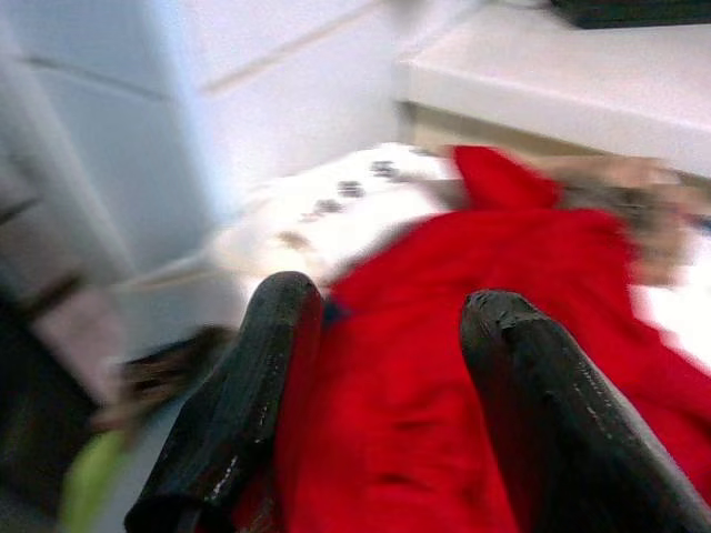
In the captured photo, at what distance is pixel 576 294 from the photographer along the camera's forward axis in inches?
7.64

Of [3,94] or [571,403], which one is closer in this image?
[571,403]

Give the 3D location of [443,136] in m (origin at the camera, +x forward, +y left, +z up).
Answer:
(0.390, -0.076, 0.109)

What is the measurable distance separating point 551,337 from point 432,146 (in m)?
0.348

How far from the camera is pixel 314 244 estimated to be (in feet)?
0.812

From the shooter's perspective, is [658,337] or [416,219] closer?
[658,337]

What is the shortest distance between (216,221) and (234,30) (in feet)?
0.308

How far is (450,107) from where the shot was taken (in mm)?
381

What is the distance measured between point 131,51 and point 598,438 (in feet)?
0.705

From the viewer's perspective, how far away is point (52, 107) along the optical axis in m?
0.254

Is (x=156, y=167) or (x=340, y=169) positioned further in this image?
(x=340, y=169)

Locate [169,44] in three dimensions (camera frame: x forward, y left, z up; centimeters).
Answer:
(17.7, 7.4, 8.5)

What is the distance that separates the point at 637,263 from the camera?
0.684ft

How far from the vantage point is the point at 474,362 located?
0.093 m

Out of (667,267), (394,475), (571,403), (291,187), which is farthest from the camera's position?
(291,187)

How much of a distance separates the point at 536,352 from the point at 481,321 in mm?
18

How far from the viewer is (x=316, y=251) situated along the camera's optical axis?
244mm

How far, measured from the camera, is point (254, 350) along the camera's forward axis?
68mm

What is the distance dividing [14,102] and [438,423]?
0.951ft

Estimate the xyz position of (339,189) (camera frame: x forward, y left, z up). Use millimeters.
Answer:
(318, 12, 51)

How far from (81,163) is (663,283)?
0.328m

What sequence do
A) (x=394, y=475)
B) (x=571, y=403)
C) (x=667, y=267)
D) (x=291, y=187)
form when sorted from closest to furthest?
(x=571, y=403) < (x=394, y=475) < (x=667, y=267) < (x=291, y=187)

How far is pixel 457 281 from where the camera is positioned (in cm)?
20.9
